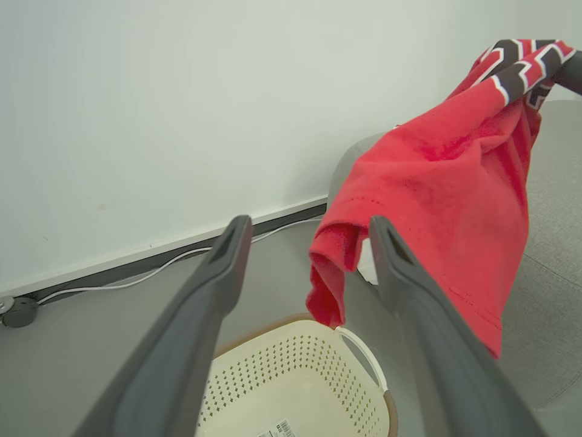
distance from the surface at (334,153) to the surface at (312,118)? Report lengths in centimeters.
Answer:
roughly 13 cm
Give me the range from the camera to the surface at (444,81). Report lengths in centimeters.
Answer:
I'd say 84 cm.
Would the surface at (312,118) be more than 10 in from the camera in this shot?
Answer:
Yes
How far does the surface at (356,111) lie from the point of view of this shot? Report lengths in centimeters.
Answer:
That's 74 cm.
